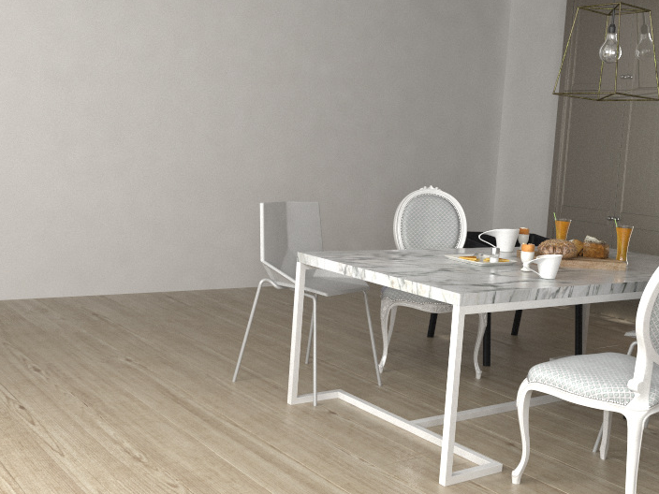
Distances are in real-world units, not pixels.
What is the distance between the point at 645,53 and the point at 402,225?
1.34 meters

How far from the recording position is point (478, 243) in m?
4.03

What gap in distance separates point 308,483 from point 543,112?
15.5 feet

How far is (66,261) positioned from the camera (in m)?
4.90

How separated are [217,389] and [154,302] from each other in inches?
68.0

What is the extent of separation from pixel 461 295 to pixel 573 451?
0.84 meters

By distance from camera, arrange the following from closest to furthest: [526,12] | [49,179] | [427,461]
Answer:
1. [427,461]
2. [49,179]
3. [526,12]

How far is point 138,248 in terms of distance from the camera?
16.9 ft

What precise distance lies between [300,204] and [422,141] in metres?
2.98

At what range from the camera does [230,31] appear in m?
5.29

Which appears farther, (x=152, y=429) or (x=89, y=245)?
(x=89, y=245)

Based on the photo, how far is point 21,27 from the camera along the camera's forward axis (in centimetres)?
456

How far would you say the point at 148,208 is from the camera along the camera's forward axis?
5.14 meters

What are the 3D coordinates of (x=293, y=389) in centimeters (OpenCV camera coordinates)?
(-14, 54, 318)

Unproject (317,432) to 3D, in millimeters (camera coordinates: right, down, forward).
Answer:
(-39, 638, 2897)

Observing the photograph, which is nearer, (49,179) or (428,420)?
(428,420)

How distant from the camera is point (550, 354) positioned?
4281 mm

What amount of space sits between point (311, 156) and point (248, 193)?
55 centimetres

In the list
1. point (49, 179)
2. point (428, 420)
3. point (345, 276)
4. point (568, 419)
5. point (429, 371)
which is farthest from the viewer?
point (49, 179)

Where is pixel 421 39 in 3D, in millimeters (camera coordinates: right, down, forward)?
(700, -1575, 6219)

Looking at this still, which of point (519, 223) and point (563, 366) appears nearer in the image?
point (563, 366)

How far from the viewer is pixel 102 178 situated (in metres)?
4.95

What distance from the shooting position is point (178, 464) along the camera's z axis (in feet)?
8.36
